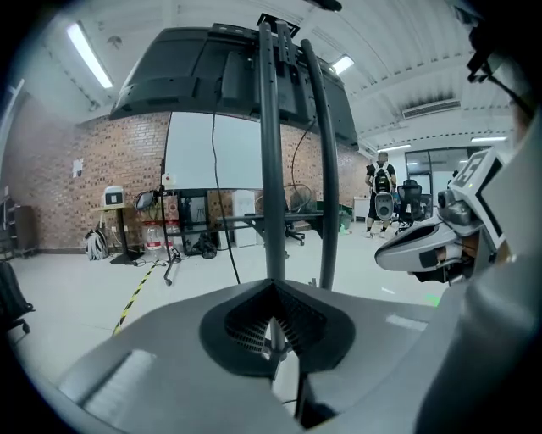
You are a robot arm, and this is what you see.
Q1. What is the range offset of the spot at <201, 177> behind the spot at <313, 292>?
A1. 108.7 centimetres.

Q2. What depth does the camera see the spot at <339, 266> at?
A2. 116.0 centimetres.

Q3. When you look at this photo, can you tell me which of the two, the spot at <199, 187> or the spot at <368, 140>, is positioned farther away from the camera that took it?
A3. The spot at <368, 140>.

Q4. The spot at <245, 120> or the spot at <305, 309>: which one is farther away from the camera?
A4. The spot at <245, 120>.

